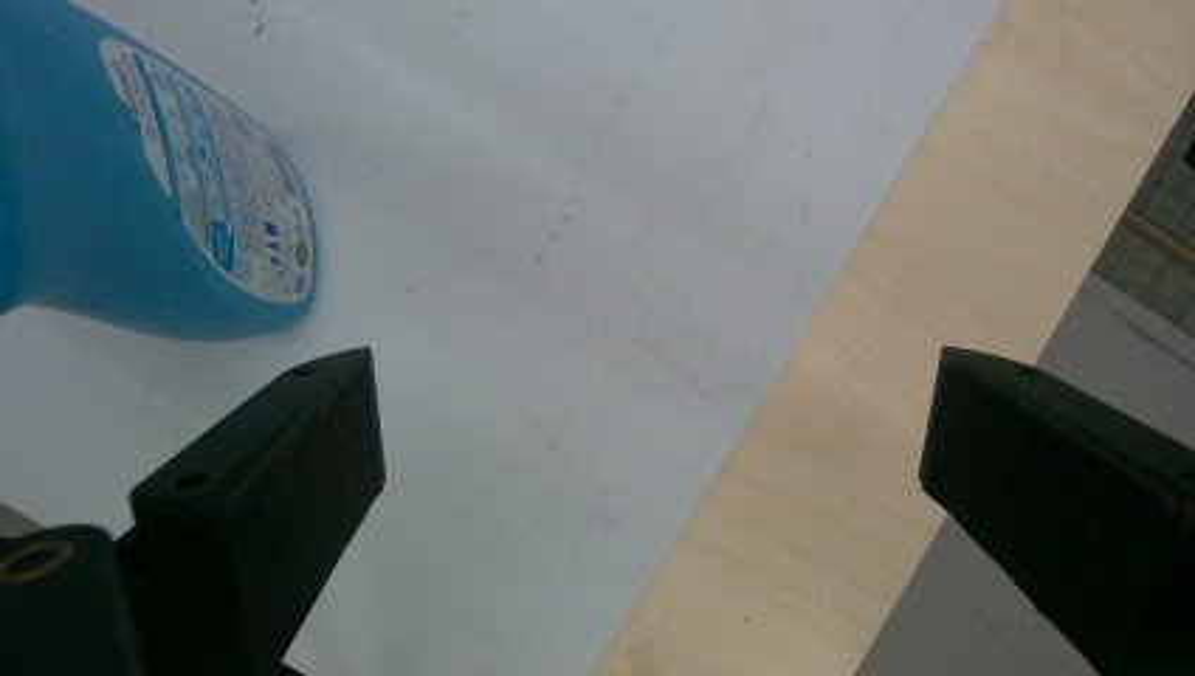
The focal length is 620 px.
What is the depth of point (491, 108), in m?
0.268
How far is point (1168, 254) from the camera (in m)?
1.035
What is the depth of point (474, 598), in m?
0.268
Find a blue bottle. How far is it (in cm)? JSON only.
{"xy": [159, 238], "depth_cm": 16.1}
